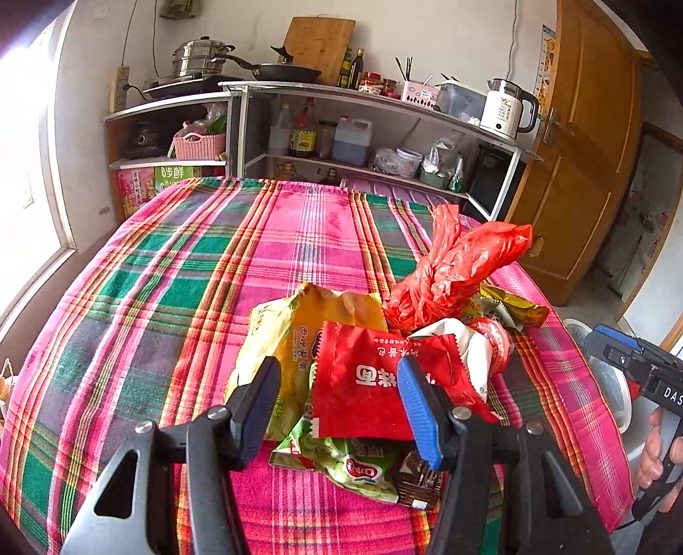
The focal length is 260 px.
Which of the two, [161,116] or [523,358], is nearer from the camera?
[523,358]

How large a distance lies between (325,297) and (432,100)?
1023mm

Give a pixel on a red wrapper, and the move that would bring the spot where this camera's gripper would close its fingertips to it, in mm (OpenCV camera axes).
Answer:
[363,384], offset (13, 10, -7)

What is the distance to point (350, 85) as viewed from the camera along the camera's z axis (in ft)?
3.000

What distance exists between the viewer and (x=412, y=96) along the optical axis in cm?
77.3

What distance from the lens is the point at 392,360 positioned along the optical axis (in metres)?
0.138

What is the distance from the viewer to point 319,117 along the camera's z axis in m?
1.013

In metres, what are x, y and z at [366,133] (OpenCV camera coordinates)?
(0.126, -0.693, 0.985)

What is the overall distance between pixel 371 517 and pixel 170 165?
3.873 ft

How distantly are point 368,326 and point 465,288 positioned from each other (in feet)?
0.241

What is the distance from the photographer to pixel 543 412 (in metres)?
0.155

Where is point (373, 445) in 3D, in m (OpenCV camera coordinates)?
(0.017, 0.071, 0.108)

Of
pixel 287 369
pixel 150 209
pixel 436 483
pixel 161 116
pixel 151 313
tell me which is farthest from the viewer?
pixel 161 116

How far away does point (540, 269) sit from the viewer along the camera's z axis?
1096 millimetres

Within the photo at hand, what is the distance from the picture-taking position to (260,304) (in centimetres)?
20.3

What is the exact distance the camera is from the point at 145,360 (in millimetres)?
141

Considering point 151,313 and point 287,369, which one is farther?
point 151,313

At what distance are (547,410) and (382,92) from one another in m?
1.226
